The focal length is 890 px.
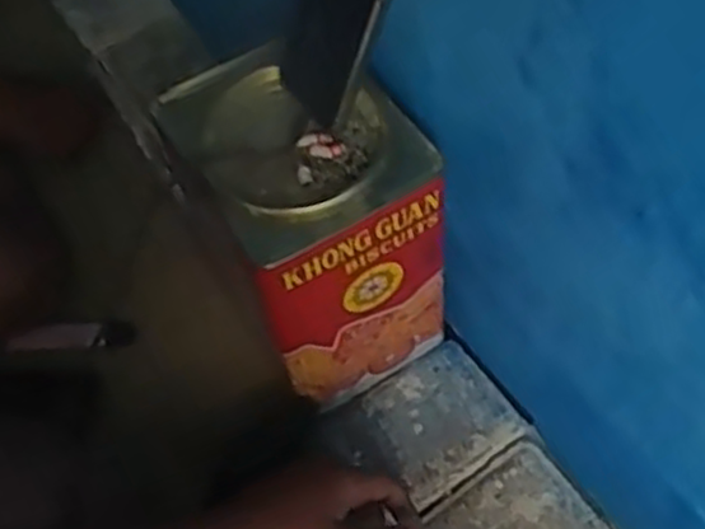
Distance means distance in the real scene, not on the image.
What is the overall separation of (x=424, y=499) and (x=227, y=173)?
11.92 inches

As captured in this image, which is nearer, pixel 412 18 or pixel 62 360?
pixel 412 18

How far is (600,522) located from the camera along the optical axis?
66.7 centimetres

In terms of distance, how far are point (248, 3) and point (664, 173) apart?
0.804m

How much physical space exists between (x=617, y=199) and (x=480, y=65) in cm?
11.3

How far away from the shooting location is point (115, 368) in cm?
77.6

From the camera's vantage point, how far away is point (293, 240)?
1.790 feet

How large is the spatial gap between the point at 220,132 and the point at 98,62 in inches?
17.64

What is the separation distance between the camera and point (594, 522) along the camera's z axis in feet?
2.183

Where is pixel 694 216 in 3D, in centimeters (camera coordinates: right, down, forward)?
(15.4, -2.1, 39.6)

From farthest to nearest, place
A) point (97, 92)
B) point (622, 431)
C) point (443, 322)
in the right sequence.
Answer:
point (97, 92), point (443, 322), point (622, 431)

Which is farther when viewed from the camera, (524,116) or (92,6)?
(92,6)

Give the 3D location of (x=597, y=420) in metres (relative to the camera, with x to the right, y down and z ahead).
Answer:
(0.170, 0.108, 0.608)

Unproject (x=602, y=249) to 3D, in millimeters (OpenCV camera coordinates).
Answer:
(136, -8, 479)

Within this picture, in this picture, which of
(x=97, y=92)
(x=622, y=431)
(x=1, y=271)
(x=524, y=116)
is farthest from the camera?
(x=97, y=92)

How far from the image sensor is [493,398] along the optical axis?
71.6 cm

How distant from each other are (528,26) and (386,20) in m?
0.113

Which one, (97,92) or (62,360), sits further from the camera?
(97,92)

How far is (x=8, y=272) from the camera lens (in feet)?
2.818

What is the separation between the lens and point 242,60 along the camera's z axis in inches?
24.66

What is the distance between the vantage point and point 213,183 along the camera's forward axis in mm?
578

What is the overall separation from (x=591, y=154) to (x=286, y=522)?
28.3cm

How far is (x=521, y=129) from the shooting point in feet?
1.631
